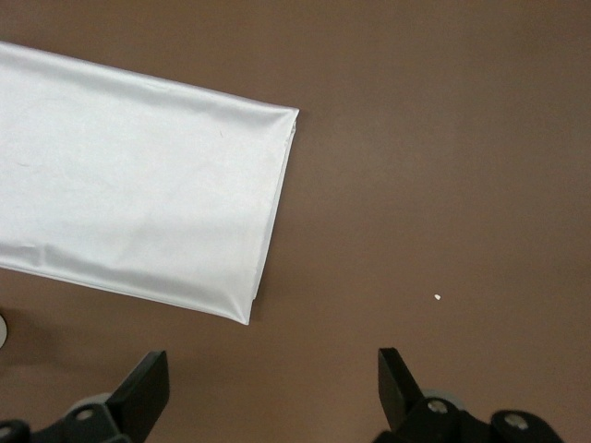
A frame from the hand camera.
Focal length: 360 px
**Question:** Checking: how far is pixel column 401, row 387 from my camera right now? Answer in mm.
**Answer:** Roughly 116 millimeters

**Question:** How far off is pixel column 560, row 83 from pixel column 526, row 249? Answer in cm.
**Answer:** Roughly 26.7 centimeters

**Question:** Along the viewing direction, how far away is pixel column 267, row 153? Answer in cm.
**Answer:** Roughly 56.3 centimeters

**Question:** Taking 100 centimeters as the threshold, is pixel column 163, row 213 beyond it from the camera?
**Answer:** No

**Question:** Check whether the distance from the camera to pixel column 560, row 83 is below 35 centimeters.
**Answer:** No

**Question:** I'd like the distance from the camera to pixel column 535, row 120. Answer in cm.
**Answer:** Roughly 56.3 centimeters

